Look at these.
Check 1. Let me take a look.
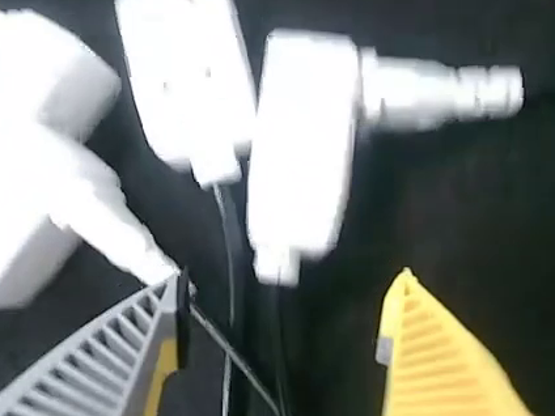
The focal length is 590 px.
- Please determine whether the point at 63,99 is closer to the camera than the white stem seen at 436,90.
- nope
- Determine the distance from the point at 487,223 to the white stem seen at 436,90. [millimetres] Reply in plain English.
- The white stem seen at 436,90 lies at a distance from the point at 487,223 of about 36 millimetres.
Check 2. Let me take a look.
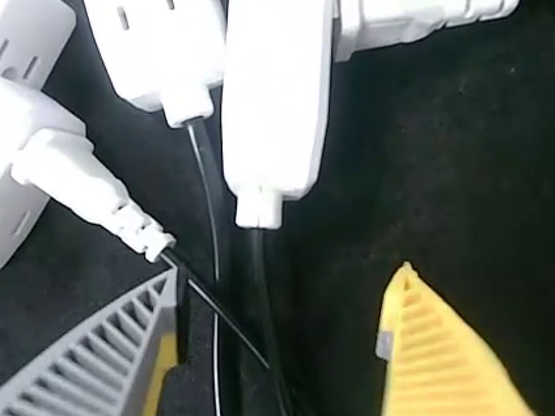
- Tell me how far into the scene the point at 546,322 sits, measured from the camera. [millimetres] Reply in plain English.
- From the lens, the point at 546,322 is about 131 millimetres away.
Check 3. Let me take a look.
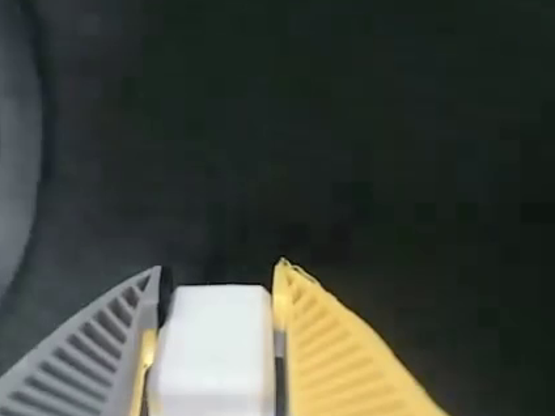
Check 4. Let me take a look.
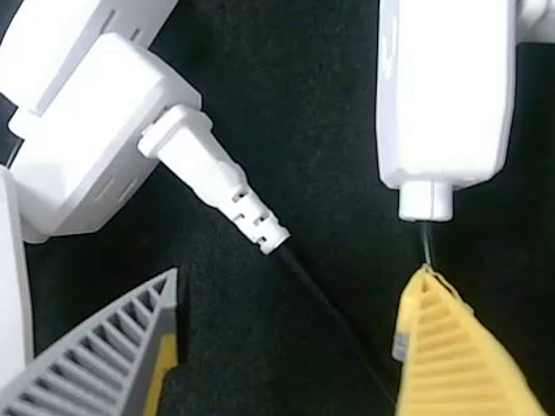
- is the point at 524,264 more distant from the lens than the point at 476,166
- yep
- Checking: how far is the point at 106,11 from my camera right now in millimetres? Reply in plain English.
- Seen from the camera, the point at 106,11 lies at a depth of 137 millimetres.
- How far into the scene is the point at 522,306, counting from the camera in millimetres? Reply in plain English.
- Along the camera's viewing axis, the point at 522,306 is 132 millimetres out.
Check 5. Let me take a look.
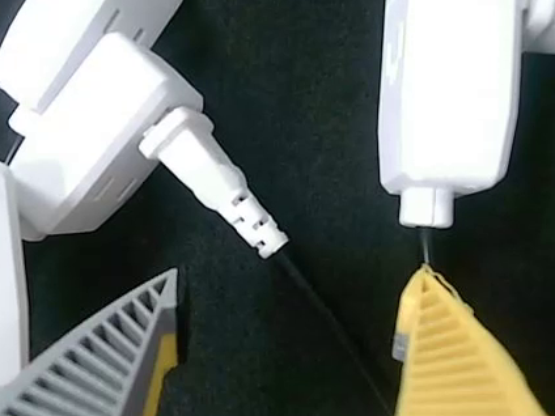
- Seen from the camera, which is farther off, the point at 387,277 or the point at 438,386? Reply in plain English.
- Measured from the camera, the farther of the point at 387,277 and the point at 438,386 is the point at 387,277.
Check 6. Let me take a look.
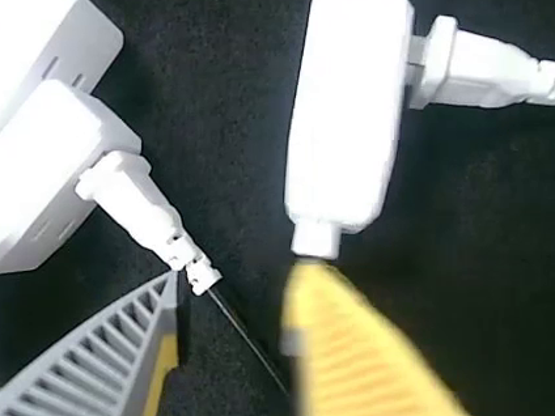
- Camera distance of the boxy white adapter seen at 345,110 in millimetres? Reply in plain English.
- The distance from the camera to the boxy white adapter seen at 345,110 comes out to 119 millimetres.
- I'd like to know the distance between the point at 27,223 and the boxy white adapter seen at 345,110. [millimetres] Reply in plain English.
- A straight line from the point at 27,223 to the boxy white adapter seen at 345,110 would be 77 millimetres long.
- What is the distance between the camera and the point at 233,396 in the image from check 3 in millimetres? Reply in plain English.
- From where the picture was taken, the point at 233,396 in the image from check 3 is about 100 millimetres away.
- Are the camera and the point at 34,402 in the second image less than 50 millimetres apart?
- nope
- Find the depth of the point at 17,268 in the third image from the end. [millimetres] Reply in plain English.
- From the lens, the point at 17,268 in the third image from the end is about 121 millimetres away.
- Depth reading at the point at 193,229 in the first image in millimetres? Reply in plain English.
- The range from the camera to the point at 193,229 in the first image is 161 millimetres.
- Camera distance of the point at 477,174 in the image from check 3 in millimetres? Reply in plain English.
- The camera is separated from the point at 477,174 in the image from check 3 by 126 millimetres.
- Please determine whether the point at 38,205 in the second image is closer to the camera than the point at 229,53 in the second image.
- nope
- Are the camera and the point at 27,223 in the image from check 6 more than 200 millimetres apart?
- nope
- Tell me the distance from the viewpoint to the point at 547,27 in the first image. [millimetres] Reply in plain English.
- Judging by eye, the point at 547,27 in the first image is 155 millimetres from the camera.
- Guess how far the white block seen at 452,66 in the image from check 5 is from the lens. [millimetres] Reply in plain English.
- The depth at the white block seen at 452,66 in the image from check 5 is 110 millimetres.
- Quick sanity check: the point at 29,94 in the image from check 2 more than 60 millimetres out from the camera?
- yep
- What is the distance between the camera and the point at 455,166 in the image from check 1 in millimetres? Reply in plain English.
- The point at 455,166 in the image from check 1 lies at roughly 152 millimetres from the camera.
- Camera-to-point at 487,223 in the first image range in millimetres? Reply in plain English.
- The photo places the point at 487,223 in the first image at a depth of 149 millimetres.
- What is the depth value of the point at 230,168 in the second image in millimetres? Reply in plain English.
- The camera sees the point at 230,168 in the second image at a depth of 120 millimetres.
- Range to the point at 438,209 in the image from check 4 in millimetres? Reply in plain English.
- Seen from the camera, the point at 438,209 in the image from check 4 lies at a depth of 114 millimetres.
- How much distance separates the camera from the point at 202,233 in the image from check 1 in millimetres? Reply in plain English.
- Seen from the camera, the point at 202,233 in the image from check 1 lies at a depth of 160 millimetres.
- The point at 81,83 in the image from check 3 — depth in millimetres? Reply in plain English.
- The point at 81,83 in the image from check 3 sits 126 millimetres from the camera.
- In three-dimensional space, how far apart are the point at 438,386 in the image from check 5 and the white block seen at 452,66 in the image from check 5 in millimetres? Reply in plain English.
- The distance from the point at 438,386 in the image from check 5 to the white block seen at 452,66 in the image from check 5 is 55 millimetres.
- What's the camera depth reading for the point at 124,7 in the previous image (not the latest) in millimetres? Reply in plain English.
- The point at 124,7 in the previous image (not the latest) sits 140 millimetres from the camera.
